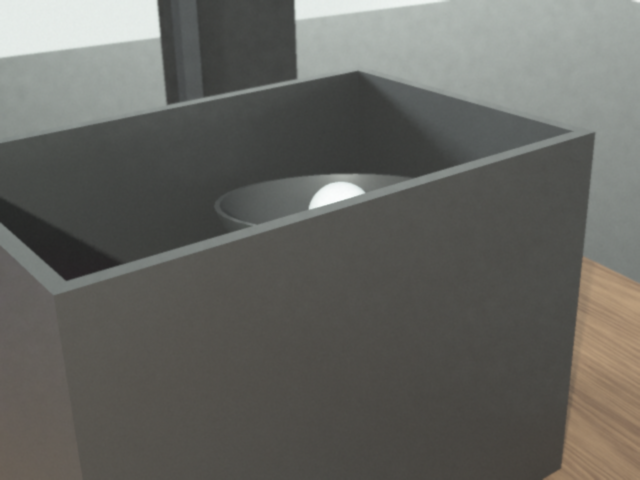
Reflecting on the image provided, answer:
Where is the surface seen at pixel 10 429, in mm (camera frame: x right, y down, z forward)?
(-150, 92, 444)

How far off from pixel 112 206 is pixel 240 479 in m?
0.205

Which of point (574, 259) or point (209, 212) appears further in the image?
point (209, 212)

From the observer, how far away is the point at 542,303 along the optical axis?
50.8 cm

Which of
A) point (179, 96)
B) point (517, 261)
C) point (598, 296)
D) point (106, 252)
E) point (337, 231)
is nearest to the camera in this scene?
point (337, 231)

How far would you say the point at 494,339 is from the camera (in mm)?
492

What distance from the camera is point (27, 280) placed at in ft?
1.147

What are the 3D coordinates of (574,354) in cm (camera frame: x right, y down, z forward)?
(19.4, 8.7, 70.1)

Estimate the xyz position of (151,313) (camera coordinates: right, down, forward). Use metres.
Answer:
(-0.065, 0.028, 0.354)

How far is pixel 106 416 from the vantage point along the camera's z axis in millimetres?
357

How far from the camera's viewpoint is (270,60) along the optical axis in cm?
278.5

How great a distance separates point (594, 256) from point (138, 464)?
2.094m

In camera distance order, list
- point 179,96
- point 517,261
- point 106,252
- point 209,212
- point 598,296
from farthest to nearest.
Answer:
point 179,96 → point 598,296 → point 209,212 → point 106,252 → point 517,261

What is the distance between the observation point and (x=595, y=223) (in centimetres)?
251.4

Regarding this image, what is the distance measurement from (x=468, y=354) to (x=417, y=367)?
3.7 cm

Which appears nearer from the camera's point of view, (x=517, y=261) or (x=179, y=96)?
(x=517, y=261)

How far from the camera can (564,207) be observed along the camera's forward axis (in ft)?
1.614

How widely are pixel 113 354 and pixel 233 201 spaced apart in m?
0.216

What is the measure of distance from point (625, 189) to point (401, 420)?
2451 millimetres

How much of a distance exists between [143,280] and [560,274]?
0.846ft

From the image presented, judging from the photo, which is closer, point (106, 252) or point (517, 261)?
point (517, 261)

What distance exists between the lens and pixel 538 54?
4.411 meters

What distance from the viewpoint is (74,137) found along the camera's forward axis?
20.40 inches
